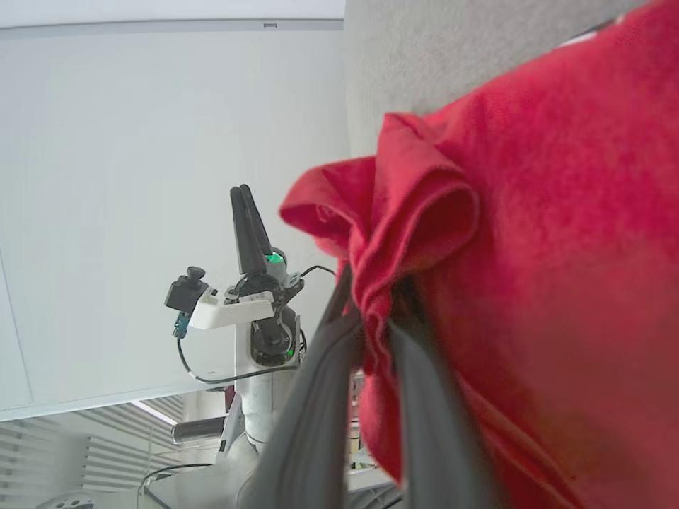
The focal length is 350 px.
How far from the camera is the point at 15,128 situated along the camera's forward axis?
0.892 metres

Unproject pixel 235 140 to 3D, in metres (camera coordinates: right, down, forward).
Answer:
(-0.285, -0.314, 0.973)

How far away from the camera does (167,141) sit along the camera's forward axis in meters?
0.949

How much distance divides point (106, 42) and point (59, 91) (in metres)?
0.171

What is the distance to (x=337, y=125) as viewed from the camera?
100.4cm

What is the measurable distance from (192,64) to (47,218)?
54.5cm

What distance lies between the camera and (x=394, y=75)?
0.317 meters

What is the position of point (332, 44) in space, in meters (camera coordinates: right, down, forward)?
(-0.021, -0.610, 0.992)

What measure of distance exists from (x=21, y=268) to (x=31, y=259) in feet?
0.111

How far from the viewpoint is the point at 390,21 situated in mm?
307

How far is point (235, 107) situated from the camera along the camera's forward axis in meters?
0.965

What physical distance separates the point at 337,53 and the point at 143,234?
2.422 feet

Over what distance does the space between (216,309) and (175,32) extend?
922 millimetres

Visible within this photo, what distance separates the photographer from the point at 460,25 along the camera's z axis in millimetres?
188

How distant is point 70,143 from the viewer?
0.916 m

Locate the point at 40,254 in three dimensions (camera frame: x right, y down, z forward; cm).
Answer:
(-76.5, -0.1, 93.4)

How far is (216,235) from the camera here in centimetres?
99.3

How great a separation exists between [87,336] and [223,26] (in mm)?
911
